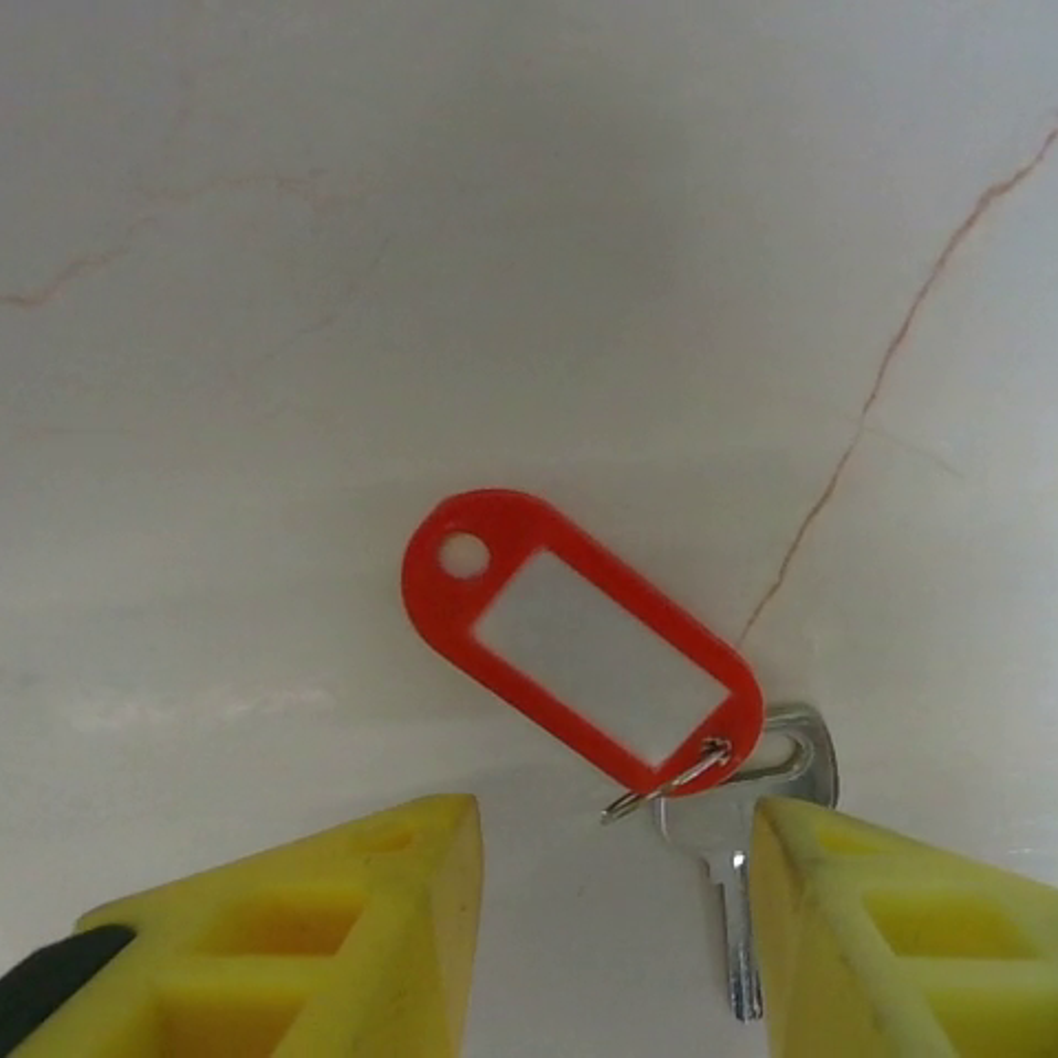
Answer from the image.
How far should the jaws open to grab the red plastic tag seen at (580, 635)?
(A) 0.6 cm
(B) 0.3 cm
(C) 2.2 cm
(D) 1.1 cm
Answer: C
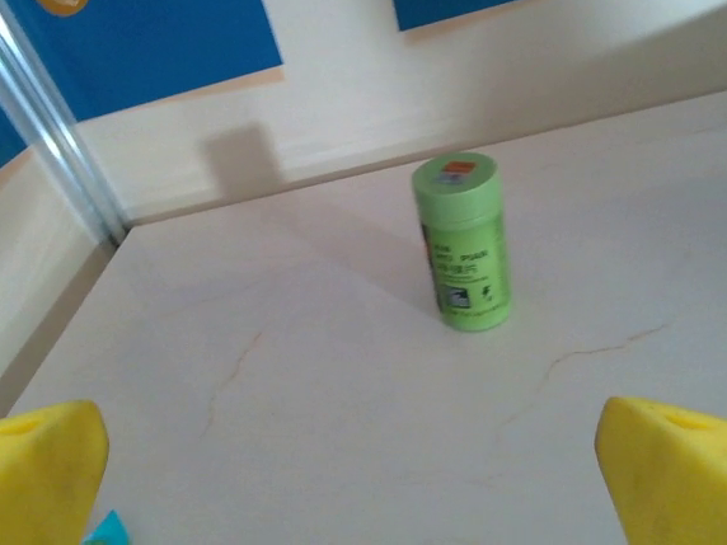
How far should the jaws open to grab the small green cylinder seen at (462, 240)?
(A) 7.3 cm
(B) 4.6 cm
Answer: B
